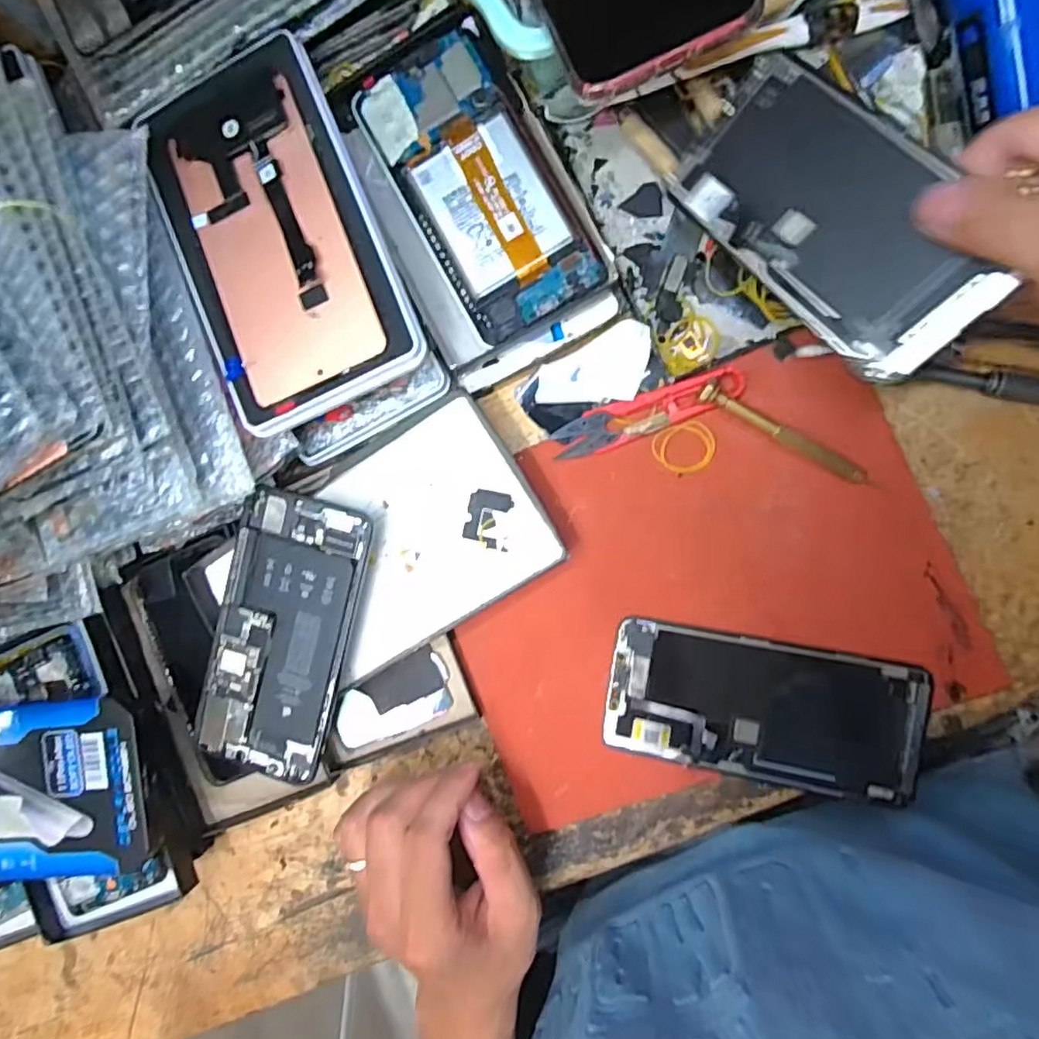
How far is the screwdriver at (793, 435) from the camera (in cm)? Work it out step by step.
Edge pixels: (703, 390), (868, 481)
True size across the view: about 9.6 cm
Size in the image = sqrt((868 - 703)^2 + (481 - 390)^2) = 188 px
Focal length: about 610 px
Distance = focal length * true size / size in the image = 610 * 9.6 / 188 = 31.1 cm
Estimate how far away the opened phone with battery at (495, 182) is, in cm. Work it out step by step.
Edge pixels: (397, 51), (542, 321)
True size across the view: about 16.6 cm
Size in the image = sqrt((542 - 397)^2 + (321 - 51)^2) = 306 px
Distance = focal length * true size / size in the image = 610 * 16.6 / 306 = 33.1 cm
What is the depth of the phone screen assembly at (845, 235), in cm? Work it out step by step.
Edge pixels: (753, 63), (1006, 300)
True size across the view: about 15.7 cm
Size in the image = sqrt((1006 - 753)^2 + (300 - 63)^2) = 347 px
Distance = focal length * true size / size in the image = 610 * 15.7 / 347 = 27.6 cm
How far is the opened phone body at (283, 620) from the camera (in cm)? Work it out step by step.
Edge pixels: (312, 498), (249, 771)
True size across the view: about 15.6 cm
Size in the image = sqrt((312 - 249)^2 + (771 - 498)^2) = 280 px
Distance = focal length * true size / size in the image = 610 * 15.6 / 280 = 34.0 cm
